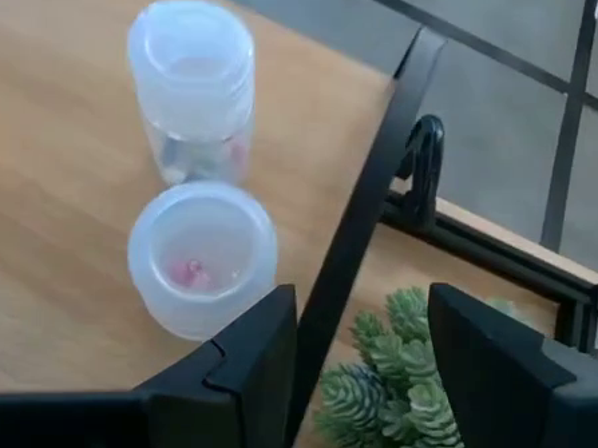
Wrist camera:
- pixel 597,226 vs pixel 494,24 closest: pixel 597,226
- pixel 117,371 or pixel 367,52 farther away: pixel 367,52
- farther from viewpoint pixel 43,280 vs pixel 329,169: pixel 329,169
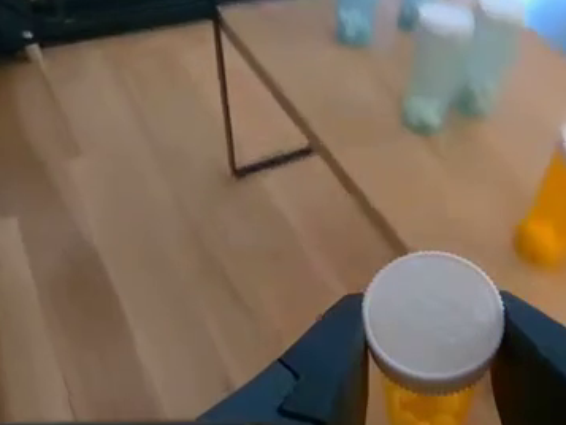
- pixel 427,92 vs pixel 257,178 closest: pixel 427,92
- pixel 538,99 or pixel 533,421 farther away: pixel 538,99
- farther from viewpoint pixel 172,246 vs pixel 470,203: pixel 172,246
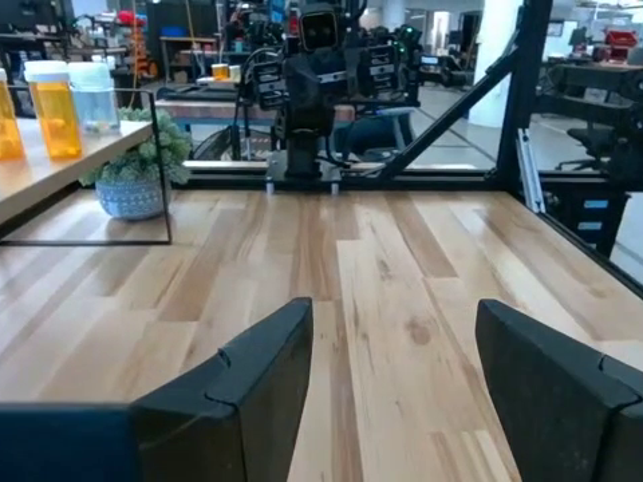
- pixel 432,383 vs pixel 354,336 closest: pixel 432,383
- pixel 64,303 or pixel 429,236 farther away: pixel 429,236
- farther from viewpoint pixel 631,299 vs pixel 429,213: pixel 429,213
